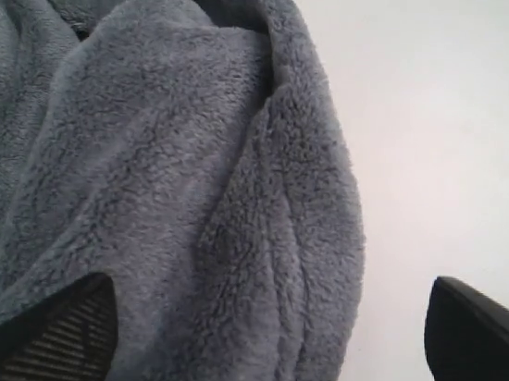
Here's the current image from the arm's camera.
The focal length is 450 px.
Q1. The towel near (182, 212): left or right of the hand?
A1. Left!

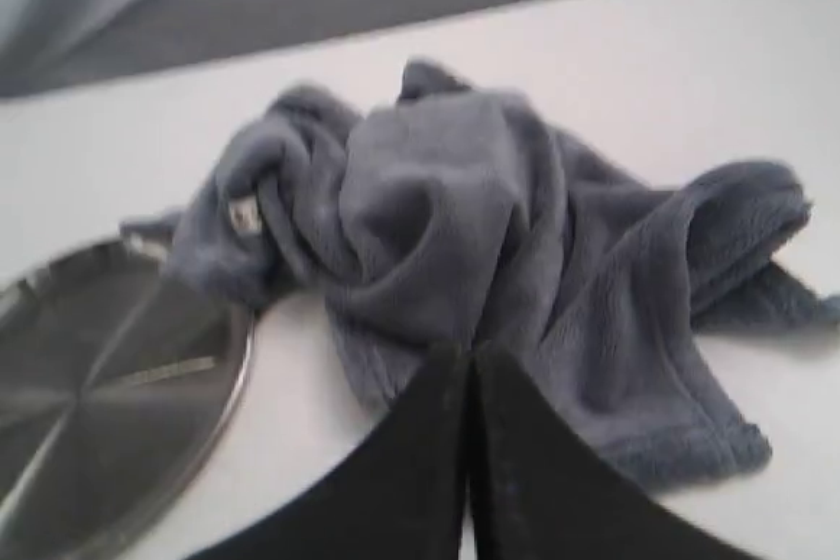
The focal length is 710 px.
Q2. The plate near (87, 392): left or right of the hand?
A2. Left!

